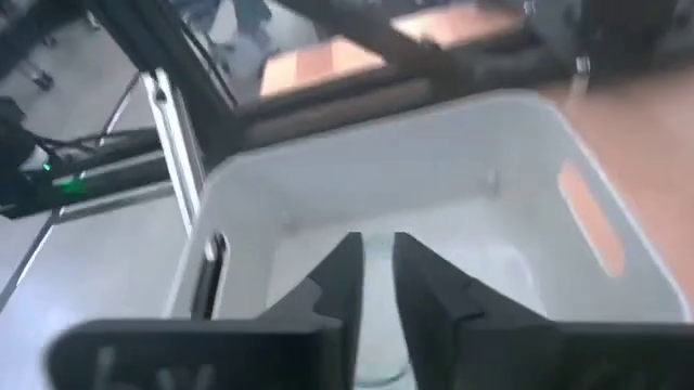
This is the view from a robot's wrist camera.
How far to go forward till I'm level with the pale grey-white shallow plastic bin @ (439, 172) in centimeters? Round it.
12 centimetres

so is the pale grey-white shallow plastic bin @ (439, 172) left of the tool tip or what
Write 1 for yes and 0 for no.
0

